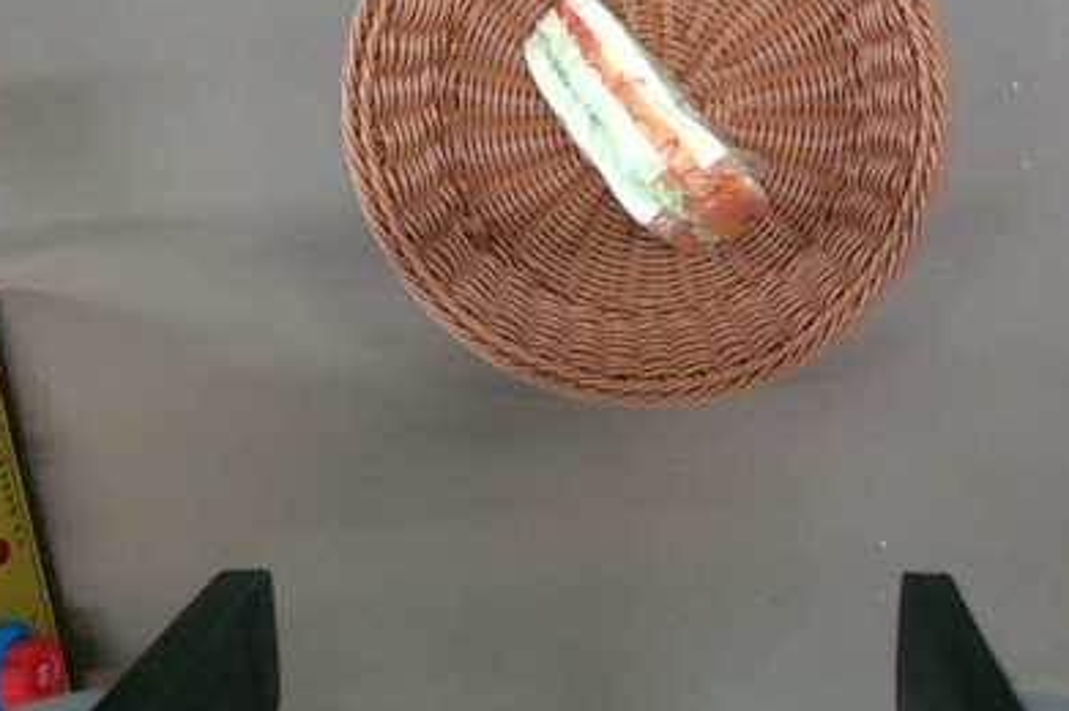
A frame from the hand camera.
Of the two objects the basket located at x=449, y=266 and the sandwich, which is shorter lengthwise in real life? the sandwich
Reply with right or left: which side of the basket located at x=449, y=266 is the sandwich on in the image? right
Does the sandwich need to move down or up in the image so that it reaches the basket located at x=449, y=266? down
